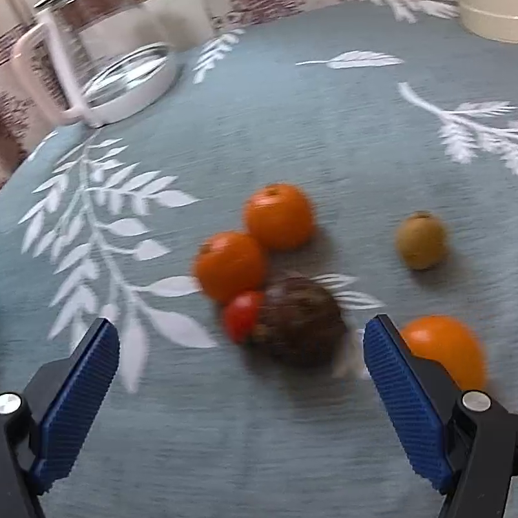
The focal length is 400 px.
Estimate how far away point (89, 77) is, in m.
0.474
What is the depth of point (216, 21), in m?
0.566
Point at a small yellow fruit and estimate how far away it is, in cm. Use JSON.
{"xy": [422, 247], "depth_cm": 17.6}
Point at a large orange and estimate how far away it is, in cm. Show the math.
Location: (232, 261)
Opposite edges: (197, 279), (262, 250)
Size in the image = sqrt((262 - 197)^2 + (279 - 250)^2) = 71 px
True size: about 3.7 cm
Distance = focal length * true size / size in the image = 400 * 3.7 / 71 = 20.8 cm
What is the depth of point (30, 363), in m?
0.230
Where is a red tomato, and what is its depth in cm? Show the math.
Location: (243, 310)
Opposite edges: (231, 338), (248, 291)
Size in the image = sqrt((248 - 231)^2 + (338 - 291)^2) = 50 px
True size: about 2.4 cm
Distance = focal length * true size / size in the image = 400 * 2.4 / 50 = 19.2 cm
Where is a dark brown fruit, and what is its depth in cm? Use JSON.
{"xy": [300, 328], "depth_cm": 15.7}
